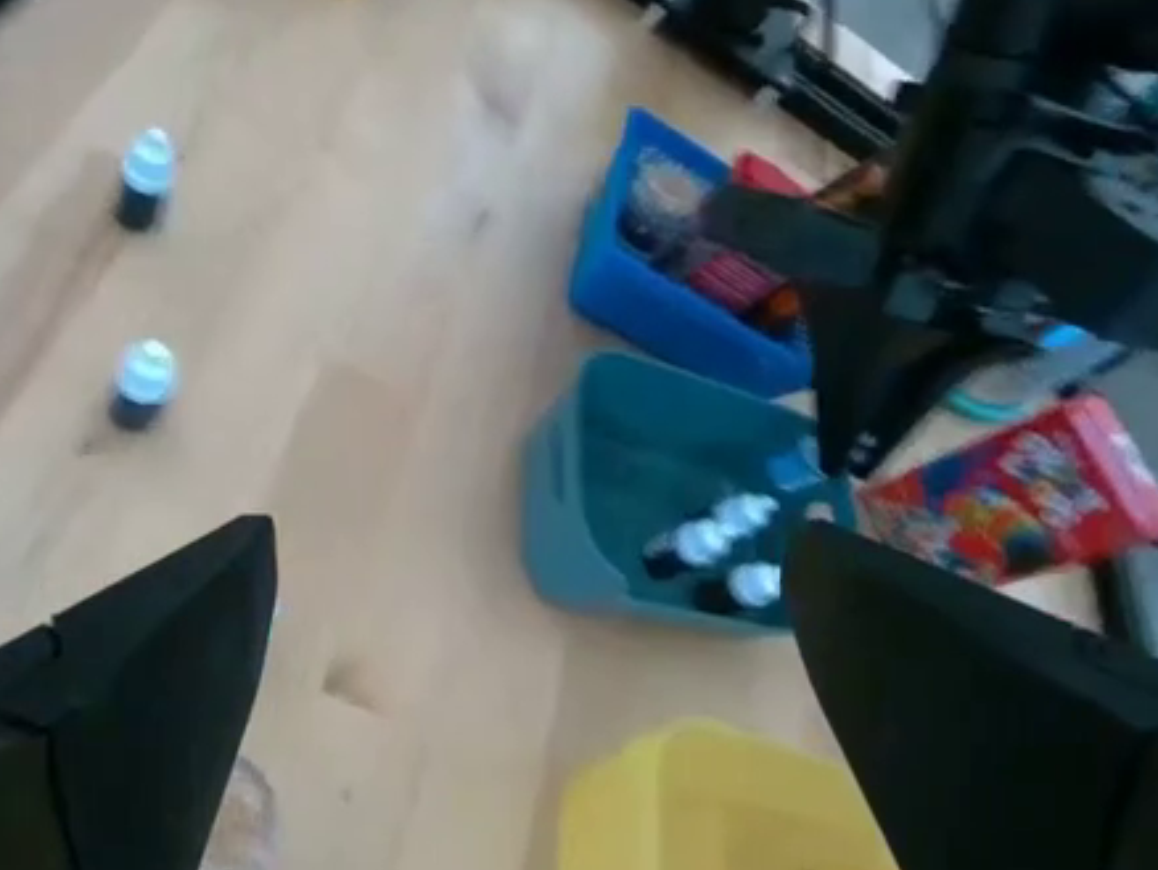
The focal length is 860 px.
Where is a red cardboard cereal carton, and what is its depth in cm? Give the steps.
Location: (1040, 498)
Opposite edges: (987, 438), (1043, 569)
Size in the image = √((1043 - 987)² + (569 - 438)²) = 142 px
Real size ≈ 6.9 cm
Depth = focal length · real size / size in the image = 860 · 6.9 / 142 = 41.8 cm
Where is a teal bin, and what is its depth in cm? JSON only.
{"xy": [654, 440], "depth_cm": 40.8}
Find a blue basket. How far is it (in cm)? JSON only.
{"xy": [630, 300], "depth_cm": 42.7}
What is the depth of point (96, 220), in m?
0.348
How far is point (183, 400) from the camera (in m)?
0.332
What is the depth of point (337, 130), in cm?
43.3
